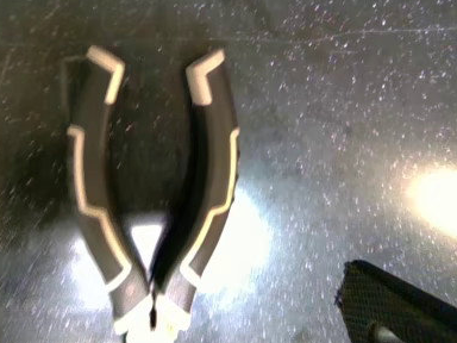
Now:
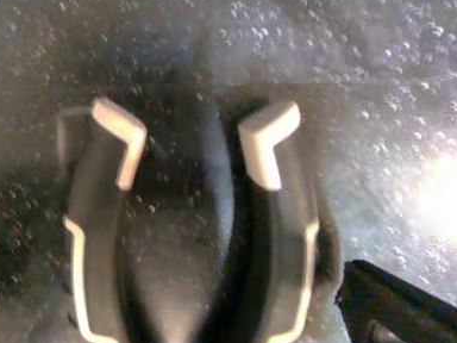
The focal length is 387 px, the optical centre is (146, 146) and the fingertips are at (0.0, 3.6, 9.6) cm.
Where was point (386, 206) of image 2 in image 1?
[288, 128]
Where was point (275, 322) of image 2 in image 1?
[212, 197]
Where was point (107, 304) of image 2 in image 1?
[100, 186]
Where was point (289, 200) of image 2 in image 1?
[218, 111]
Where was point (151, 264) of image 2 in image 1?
[128, 170]
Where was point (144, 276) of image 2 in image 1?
[123, 179]
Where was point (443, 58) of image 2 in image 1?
[319, 26]
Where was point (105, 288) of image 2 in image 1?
[97, 174]
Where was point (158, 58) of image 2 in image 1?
[131, 22]
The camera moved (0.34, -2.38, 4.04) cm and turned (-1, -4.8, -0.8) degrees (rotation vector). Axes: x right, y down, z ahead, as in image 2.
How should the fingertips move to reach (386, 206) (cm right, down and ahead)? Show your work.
Same point in image 1: (288, 128)
Lens distortion: small
Corrected for the turn = (288, 128) rotated by (1, 4.8, 0.8) degrees = (326, 123)
Shift in y = 123 - 206 = -83 px
Pixels from centre = 123 - 146 = -23 px
Depth = (focal length × move down - pixels from centre × move ahead) / shift = (387 × (-2.38) - (-23) × 4.04) / (-83) = (-921.06 - (-92.92)) / (-83) = -828.14 / (-83) = 10.0 cm
Right of the camera = (x - centre x) × depth / focal length = (386 - 146) × 10.0 / 387 = 6.2 cm
Down from the camera = (y - centre y) × depth / focal length = (206 - 146) × 10.0 / 387 = 1.6 cm
Offset = (right, down, depth) - fingertips = (6.2, 1.6, 10.0) - (0.0, 3.6, 9.6) = (6.2, -2.0, 0.4) cm
Between the fingers? no
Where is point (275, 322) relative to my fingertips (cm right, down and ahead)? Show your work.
Same point in image 1: (212, 197)
Lens distortion: small
Corrected for the turn = (212, 197) rotated by (1, 4.8, 0.8) degrees = (245, 192)
Shift in y = 192 - 322 = -130 px
Pixels from centre = 192 - 146 = 46 px
Depth = (focal length × move down - pixels from centre × move ahead) / shift = (387 × (-2.38) - 46 × 4.04) / (-130) = (-921.06 - 185.84) / (-130) = -1106.9 / (-130) = 8.5 cm
Right of the camera = (x - centre x) × depth / focal length = (275 - 146) × 8.5 / 387 = 2.8 cm
Down from the camera = (y - centre y) × depth / focal length = (322 - 146) × 8.5 / 387 = 3.9 cm
Offset = (right, down, depth) - fingertips = (2.8, 3.9, 8.5) - (0.0, 3.6, 9.6) = (2.8, 0.3, -1.1) cm
Between the fingers? maybe
